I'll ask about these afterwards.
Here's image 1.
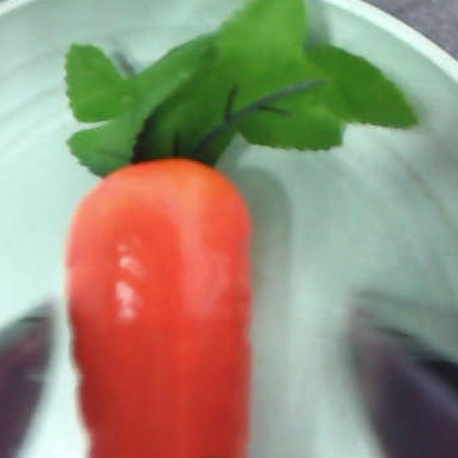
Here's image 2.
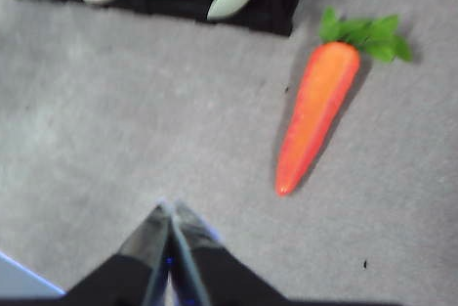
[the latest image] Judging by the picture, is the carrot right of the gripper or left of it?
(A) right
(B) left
(A)

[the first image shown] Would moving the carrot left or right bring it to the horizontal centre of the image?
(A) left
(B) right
(B)

